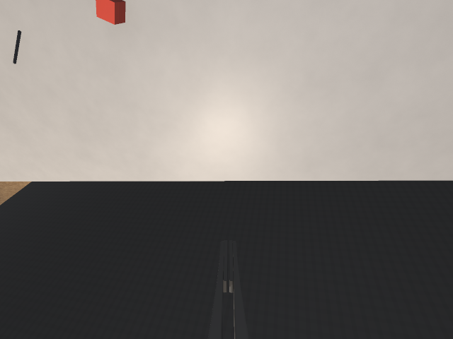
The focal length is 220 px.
What's the spacing between the jaw tips and the cube (m)? Format: JSON
=> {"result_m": 0.327}
Is the surface at 345,116 sitting left or right of the fingertips? Format: JSON
=> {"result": "right"}
Which way must you shift to be aligned with the surface at 254,120: left or right? Format: JSON
=> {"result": "right"}
Given the gripper's current pointing direction, how far ahead of the fingertips is the surface at 345,116 (m)? Format: JSON
=> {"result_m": 0.223}
What distance is the surface at 115,67 from the camera at (m)? Format: JSON
=> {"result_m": 0.359}
How far must the end effector move forward until its tips are level with the surface at 254,120 (m)? Format: JSON
=> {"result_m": 0.255}
